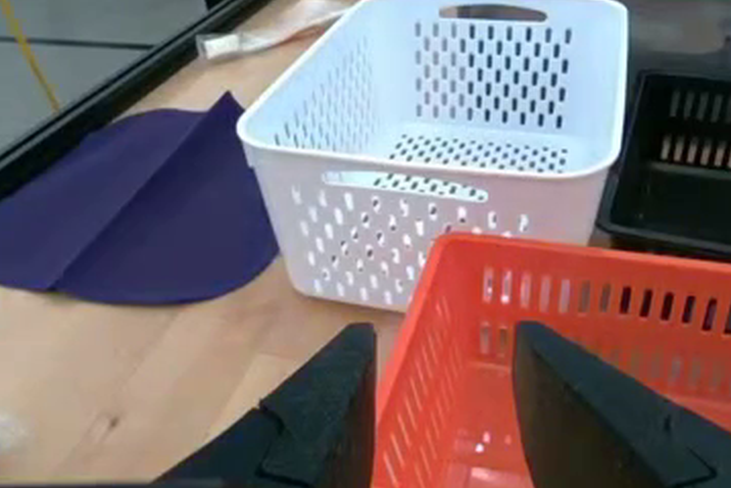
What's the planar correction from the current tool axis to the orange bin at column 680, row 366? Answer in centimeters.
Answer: 9.8 cm right, then 7.2 cm down
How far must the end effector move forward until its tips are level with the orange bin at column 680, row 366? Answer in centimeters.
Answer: Approximately 10.9 cm
